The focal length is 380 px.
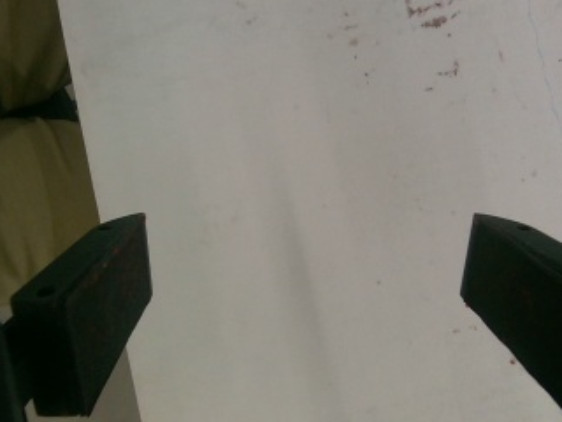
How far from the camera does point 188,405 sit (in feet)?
0.778

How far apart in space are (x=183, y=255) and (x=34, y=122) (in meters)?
0.266

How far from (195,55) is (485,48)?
18.8cm

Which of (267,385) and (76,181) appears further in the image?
(76,181)

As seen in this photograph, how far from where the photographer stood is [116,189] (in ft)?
0.794

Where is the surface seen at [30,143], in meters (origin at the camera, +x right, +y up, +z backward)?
(-0.240, 0.065, -0.357)

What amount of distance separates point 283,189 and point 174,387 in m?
0.143

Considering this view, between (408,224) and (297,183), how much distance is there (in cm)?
7.5

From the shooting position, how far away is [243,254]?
0.242m

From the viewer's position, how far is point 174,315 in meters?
0.240

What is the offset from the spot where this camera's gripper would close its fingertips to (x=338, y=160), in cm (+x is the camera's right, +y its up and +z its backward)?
(3.1, 3.8, -13.3)

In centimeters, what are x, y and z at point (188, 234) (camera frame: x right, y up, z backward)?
(-5.9, -1.5, -24.2)

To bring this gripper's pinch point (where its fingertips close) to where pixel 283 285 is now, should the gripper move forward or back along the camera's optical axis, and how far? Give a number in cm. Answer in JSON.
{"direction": "forward", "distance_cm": 12.9}

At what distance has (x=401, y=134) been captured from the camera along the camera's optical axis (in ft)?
0.810

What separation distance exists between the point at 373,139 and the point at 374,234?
0.199ft

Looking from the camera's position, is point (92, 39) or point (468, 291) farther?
point (92, 39)

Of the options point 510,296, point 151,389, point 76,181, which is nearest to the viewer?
point 510,296

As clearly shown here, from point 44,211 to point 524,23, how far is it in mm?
403

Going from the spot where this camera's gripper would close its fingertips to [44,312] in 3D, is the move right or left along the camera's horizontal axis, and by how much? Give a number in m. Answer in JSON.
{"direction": "left", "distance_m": 0.043}

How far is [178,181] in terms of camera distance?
0.243m

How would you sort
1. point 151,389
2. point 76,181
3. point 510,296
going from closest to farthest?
point 510,296, point 151,389, point 76,181

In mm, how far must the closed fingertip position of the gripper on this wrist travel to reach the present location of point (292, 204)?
131

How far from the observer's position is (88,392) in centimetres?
6.6

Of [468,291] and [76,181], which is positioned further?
[76,181]

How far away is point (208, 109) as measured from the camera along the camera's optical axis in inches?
9.65

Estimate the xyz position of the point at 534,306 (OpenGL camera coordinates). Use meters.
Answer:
(0.050, -0.019, -0.076)

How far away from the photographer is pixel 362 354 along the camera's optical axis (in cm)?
24.0
